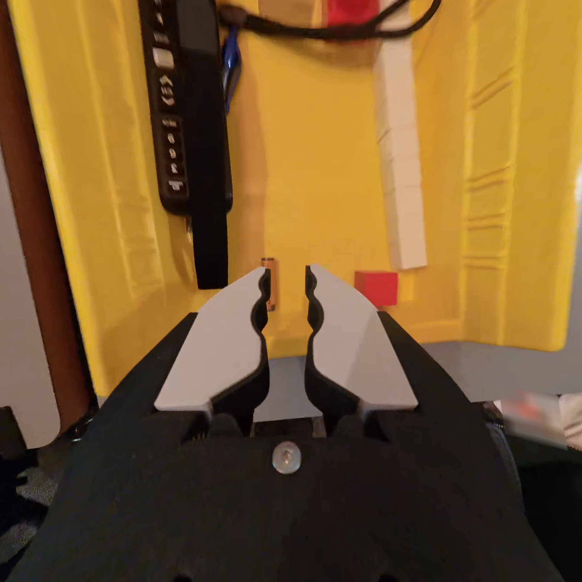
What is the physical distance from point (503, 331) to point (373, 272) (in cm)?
8.1

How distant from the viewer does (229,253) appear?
0.190 meters

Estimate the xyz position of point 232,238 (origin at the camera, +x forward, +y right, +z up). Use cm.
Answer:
(18.9, -4.5, 4.1)

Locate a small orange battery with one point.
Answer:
[271, 283]

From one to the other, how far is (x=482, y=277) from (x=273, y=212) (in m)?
0.145

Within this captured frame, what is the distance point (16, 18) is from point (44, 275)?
0.168 metres

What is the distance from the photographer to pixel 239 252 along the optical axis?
19.1 centimetres

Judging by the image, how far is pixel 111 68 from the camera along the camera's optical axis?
11.9cm

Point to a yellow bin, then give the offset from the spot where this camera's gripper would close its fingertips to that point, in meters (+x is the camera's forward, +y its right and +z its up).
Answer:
[315,157], offset (0.042, 0.020, 0.092)

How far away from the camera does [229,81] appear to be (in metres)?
0.169

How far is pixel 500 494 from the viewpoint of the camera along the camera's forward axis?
0.048 meters

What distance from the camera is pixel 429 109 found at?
0.171 m

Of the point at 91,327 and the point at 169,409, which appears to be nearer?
the point at 169,409

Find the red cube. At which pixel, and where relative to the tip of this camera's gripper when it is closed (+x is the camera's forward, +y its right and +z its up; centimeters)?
[376, 288], offset (3.7, 6.5, -0.7)

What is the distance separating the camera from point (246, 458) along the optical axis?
0.050 metres

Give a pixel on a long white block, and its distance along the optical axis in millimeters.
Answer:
(400, 163), 175 millimeters

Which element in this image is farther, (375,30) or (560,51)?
(375,30)

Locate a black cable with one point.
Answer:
(330,30)

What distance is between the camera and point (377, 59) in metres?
0.172

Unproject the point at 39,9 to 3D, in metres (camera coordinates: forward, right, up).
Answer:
(0.087, -0.090, 0.101)

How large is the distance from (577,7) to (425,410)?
16.7cm

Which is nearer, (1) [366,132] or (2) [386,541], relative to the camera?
(2) [386,541]
